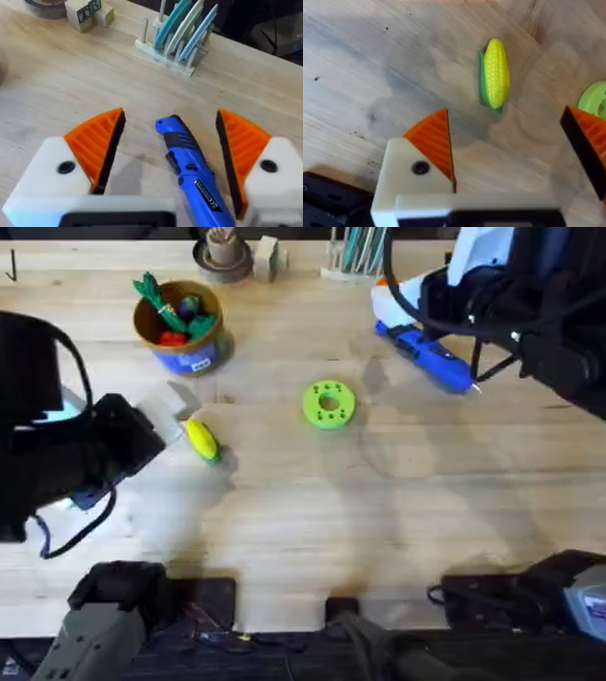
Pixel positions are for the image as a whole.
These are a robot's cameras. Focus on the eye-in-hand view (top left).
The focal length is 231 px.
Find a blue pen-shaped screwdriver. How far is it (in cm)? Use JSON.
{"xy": [192, 171], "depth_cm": 33.2}
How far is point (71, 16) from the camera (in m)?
0.434
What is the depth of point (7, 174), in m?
0.332
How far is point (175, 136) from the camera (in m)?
0.354
